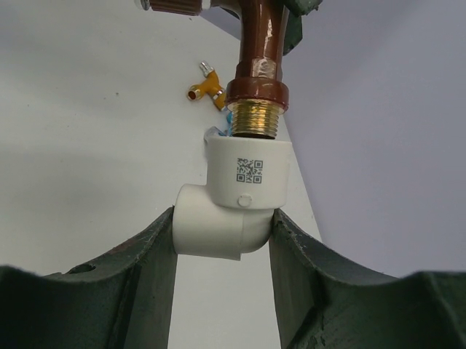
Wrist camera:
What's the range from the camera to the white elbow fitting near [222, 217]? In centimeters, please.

12.0

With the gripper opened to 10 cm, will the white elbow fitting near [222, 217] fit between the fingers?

yep

